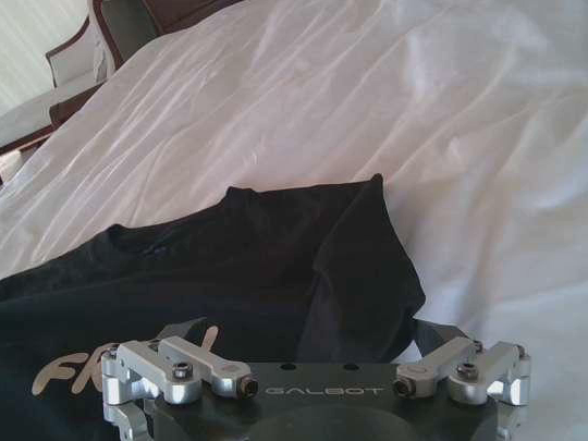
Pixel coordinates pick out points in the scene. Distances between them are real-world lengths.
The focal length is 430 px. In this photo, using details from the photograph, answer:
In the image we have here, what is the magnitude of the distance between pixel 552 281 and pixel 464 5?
0.487 m

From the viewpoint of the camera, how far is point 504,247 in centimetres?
28.8

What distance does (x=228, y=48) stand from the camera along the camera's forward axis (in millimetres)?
981

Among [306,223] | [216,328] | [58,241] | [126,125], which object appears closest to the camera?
[216,328]

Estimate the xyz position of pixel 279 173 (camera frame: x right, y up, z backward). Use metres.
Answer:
(-0.017, 0.053, -0.491)

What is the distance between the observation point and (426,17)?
631 millimetres

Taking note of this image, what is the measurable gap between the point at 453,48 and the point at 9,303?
1.967 feet

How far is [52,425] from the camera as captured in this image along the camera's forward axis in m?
0.337

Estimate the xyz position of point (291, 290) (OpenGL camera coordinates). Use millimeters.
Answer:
(-2, -53, -326)

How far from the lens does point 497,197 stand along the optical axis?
1.055 feet

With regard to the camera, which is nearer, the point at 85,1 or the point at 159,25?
the point at 159,25

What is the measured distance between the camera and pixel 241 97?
71.2 centimetres

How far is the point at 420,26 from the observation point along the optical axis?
2.010ft

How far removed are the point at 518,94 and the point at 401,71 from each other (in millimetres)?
176

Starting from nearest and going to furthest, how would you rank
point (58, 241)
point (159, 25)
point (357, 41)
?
point (58, 241) < point (357, 41) < point (159, 25)

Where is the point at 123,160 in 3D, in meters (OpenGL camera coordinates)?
(-0.284, 0.100, -0.708)

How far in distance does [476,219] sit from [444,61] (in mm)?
276

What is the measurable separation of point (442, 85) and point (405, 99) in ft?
0.140

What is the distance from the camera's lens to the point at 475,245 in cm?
30.3

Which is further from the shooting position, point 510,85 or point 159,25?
point 159,25

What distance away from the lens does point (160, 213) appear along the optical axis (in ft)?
1.746

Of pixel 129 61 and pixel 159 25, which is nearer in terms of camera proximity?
pixel 129 61

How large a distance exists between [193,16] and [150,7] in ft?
0.955
